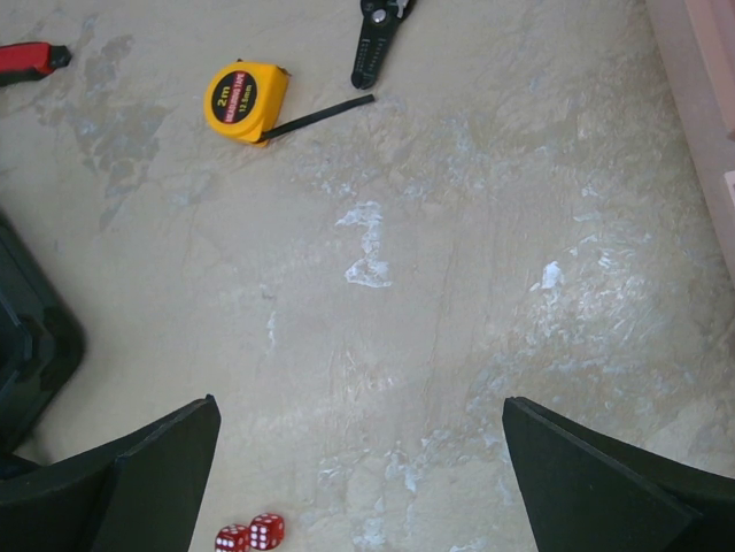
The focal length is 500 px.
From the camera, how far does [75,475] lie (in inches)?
3.17

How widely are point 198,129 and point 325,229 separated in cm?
14.5

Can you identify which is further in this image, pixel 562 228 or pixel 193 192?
pixel 193 192

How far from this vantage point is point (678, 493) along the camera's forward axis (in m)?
0.068

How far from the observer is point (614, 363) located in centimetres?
27.1

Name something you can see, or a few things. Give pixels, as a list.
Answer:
- dice (255, 535)

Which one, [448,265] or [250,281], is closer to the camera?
[448,265]

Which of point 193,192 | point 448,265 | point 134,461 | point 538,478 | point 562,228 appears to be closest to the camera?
point 134,461

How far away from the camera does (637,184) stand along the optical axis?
0.277 meters

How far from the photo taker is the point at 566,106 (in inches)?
11.62

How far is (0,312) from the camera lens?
38.5 centimetres

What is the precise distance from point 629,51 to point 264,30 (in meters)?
0.257

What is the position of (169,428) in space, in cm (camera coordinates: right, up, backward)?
(-4.4, -3.3, -10.9)

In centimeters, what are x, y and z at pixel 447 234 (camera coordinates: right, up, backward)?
(5.0, 2.6, -31.3)

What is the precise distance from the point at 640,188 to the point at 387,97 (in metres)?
0.168

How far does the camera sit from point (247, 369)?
357mm

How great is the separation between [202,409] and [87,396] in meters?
0.343

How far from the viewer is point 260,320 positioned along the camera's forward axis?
0.357m
